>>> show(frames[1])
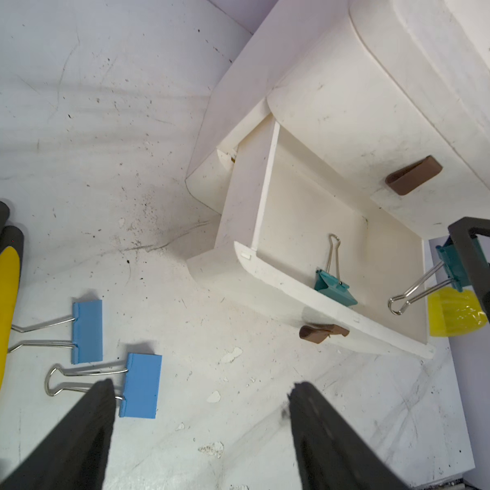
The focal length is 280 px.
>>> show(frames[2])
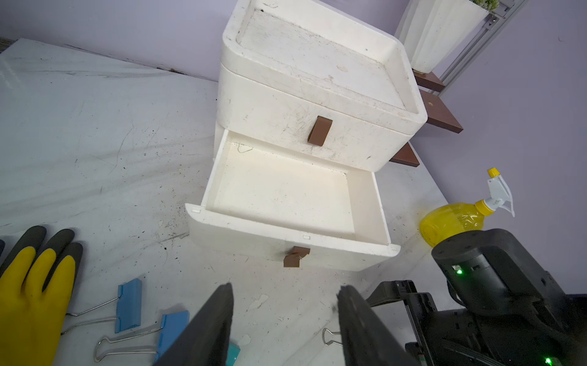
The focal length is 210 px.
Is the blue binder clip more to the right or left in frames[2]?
Left
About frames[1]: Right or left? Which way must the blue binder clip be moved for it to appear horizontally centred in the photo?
Left
